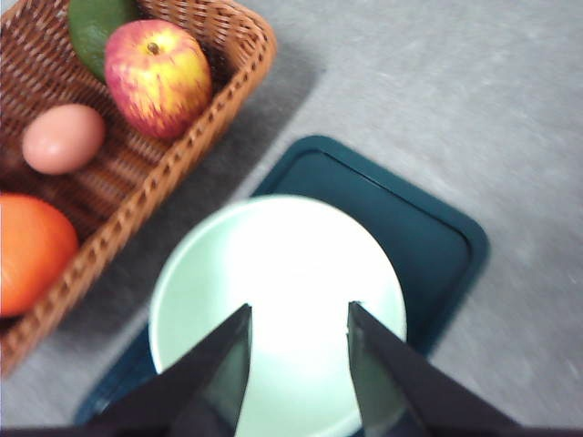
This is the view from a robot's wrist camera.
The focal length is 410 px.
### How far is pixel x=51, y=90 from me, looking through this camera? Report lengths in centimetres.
33.3 cm

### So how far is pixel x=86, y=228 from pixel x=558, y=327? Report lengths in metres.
0.324 m

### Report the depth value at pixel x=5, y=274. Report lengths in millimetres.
230 mm

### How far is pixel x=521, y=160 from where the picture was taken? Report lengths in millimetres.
300 mm

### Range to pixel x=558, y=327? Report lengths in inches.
10.3 in

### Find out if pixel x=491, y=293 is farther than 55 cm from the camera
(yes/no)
no

